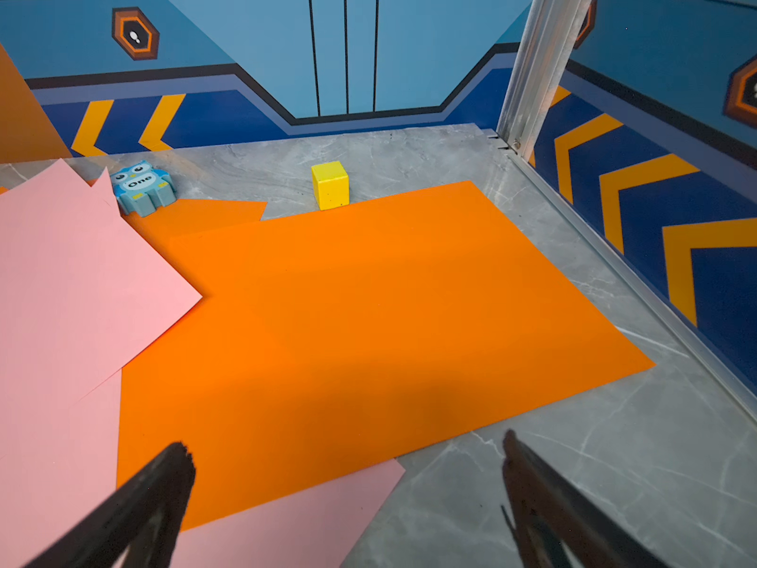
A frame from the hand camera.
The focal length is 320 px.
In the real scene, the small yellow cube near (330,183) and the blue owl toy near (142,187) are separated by 18.8 centimetres, point to point.
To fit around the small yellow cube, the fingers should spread 3.4 centimetres.
